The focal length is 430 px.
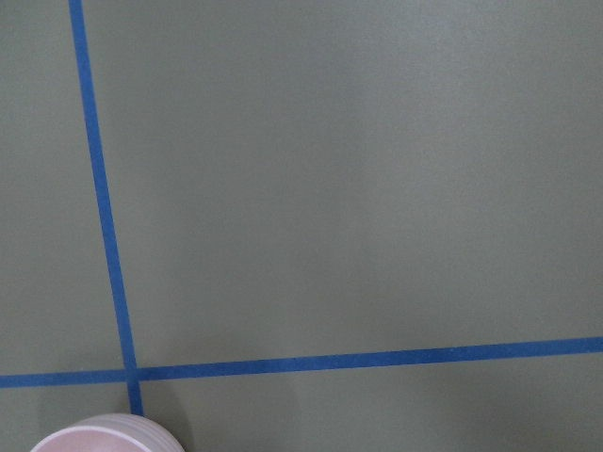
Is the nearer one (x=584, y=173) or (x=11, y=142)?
(x=584, y=173)

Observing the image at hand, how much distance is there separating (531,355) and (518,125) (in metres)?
0.15

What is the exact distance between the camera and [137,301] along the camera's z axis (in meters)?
0.32

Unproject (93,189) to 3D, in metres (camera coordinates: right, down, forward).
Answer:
(-0.152, -0.025, 0.317)

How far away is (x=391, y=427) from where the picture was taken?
299 mm

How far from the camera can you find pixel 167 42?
301mm

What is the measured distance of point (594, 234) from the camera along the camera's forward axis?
0.27m

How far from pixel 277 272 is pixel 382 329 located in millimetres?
81

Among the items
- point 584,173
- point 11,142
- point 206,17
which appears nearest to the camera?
point 584,173

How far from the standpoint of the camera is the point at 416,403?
29.6 centimetres

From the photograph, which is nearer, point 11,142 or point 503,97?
point 503,97

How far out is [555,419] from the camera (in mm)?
284

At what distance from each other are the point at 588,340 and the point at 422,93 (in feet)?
0.63

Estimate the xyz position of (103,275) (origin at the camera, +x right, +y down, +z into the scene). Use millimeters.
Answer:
(-147, 38, 321)

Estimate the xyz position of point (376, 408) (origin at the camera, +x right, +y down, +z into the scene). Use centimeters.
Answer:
(5.2, 12.7, 30.0)

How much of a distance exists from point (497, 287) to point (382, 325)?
0.256ft

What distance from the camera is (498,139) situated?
10.87 inches

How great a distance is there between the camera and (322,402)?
1.000ft

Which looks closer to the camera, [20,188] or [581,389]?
[581,389]

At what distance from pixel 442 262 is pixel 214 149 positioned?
0.17m

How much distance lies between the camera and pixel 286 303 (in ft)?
0.99

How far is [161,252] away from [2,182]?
0.447 feet

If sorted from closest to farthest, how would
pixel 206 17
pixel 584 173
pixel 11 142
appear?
1. pixel 584 173
2. pixel 206 17
3. pixel 11 142
